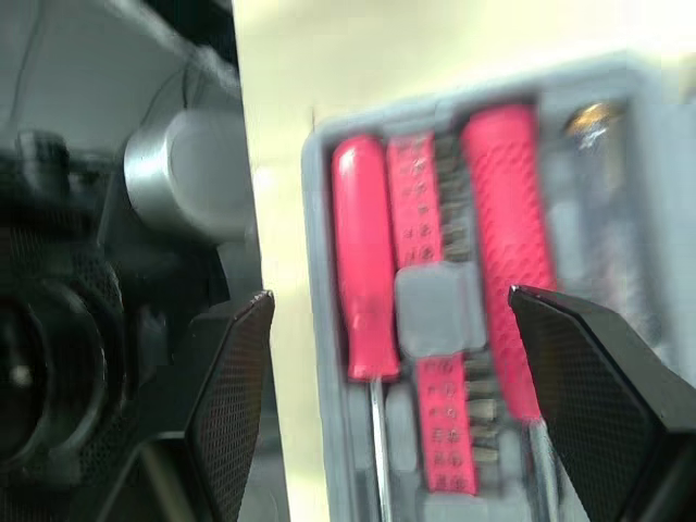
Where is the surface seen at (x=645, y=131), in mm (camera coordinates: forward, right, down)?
(129, 90, -40)

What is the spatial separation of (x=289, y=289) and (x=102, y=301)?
0.11 m

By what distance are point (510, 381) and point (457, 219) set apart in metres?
0.06

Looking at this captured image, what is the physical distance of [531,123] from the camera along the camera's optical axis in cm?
14.2

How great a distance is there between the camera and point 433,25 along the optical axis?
0.567 feet

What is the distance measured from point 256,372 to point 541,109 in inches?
4.83

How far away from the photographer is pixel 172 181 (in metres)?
0.27

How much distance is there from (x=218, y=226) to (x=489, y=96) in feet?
0.65

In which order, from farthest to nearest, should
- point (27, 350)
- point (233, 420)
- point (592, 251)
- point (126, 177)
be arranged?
point (126, 177), point (27, 350), point (592, 251), point (233, 420)

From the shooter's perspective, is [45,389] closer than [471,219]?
No

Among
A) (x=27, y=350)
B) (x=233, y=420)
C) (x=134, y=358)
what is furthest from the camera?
(x=134, y=358)

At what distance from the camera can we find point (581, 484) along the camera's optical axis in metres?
0.07

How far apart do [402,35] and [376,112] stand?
4.6cm

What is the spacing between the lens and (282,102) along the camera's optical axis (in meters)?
0.20

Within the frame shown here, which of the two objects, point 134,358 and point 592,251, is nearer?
point 592,251

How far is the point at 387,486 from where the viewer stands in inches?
6.20

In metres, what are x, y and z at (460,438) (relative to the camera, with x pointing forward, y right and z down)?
(0.144, 0.038, 0.059)

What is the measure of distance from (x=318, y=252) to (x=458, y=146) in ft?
0.21

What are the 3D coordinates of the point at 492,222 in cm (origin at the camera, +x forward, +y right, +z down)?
(14.4, 4.8, -1.4)

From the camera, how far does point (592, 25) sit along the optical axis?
0.501ft

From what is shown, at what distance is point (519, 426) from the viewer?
0.14m

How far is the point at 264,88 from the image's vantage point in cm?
19.9

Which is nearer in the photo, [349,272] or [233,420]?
[233,420]
